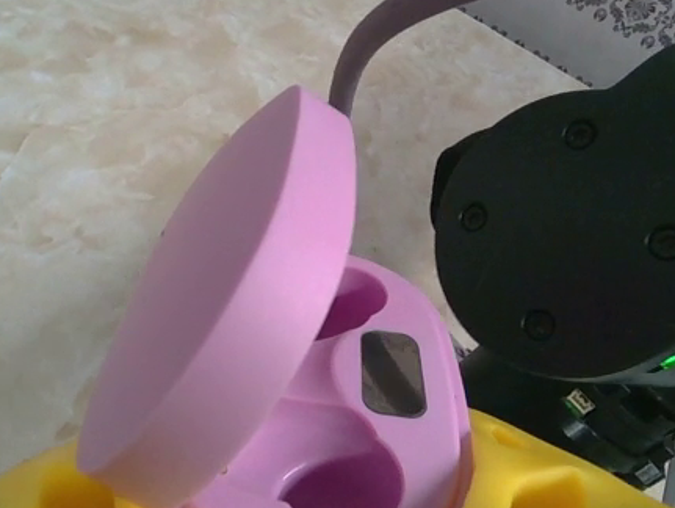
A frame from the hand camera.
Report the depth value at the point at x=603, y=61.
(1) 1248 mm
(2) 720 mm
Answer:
(2)
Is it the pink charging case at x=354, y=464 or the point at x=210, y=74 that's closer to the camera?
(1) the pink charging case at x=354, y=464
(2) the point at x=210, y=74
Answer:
(1)
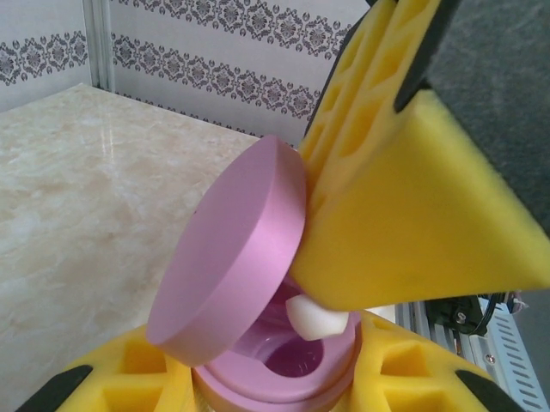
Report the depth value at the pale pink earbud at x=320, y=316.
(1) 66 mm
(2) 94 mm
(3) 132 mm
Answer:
(1)
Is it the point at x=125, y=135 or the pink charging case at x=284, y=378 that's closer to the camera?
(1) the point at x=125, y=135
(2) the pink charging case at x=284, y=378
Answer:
(2)
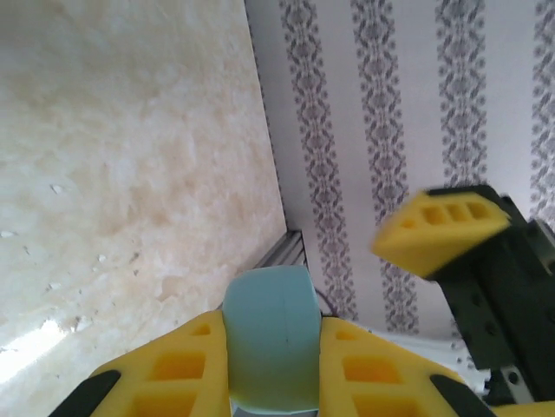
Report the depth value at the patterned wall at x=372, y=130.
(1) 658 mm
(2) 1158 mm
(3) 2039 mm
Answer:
(1)
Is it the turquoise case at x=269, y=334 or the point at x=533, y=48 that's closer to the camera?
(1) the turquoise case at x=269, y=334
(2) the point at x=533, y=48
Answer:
(1)
